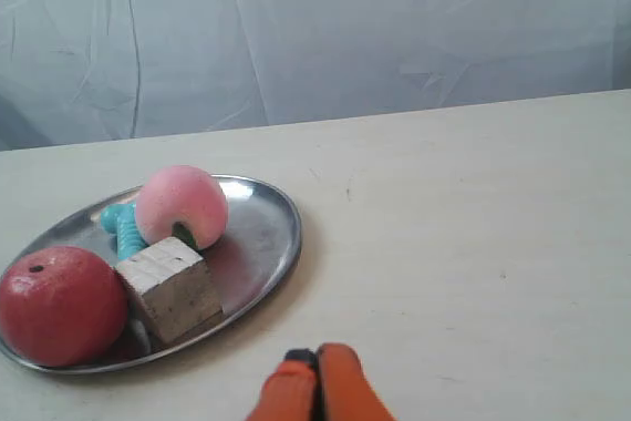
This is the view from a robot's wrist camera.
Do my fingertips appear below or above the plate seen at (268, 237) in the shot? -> below
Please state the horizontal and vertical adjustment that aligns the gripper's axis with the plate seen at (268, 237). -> left 42 mm; down 96 mm
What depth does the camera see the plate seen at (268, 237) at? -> about 491 mm
